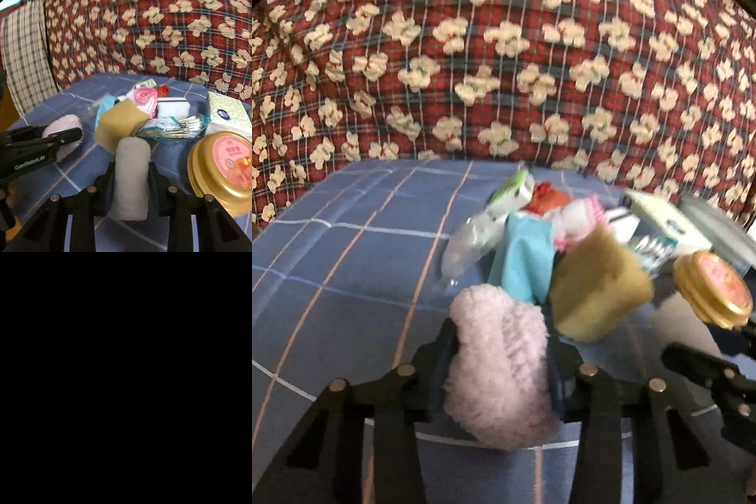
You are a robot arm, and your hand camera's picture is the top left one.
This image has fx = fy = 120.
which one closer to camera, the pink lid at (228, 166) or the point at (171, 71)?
The pink lid at (228, 166) is nearer the lens.
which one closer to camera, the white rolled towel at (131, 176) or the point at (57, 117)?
The white rolled towel at (131, 176) is nearer the lens.
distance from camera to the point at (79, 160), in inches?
Its depth is about 7 inches.
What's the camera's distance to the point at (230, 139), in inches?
5 inches, roughly.
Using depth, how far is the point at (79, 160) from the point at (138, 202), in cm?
Roughly 13 centimetres.
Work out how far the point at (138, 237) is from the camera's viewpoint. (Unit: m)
Its depth is about 0.09 metres.
